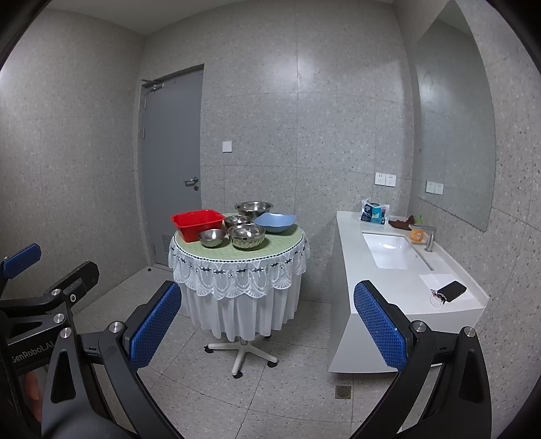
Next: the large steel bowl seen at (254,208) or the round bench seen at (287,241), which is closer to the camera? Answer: round bench
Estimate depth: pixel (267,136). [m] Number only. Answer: 1.87
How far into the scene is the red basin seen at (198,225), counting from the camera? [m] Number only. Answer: 1.04
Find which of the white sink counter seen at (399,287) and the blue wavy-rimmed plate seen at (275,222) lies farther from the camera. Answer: blue wavy-rimmed plate
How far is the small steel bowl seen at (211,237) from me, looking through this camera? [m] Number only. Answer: 1.00
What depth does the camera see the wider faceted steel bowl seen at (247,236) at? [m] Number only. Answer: 0.97
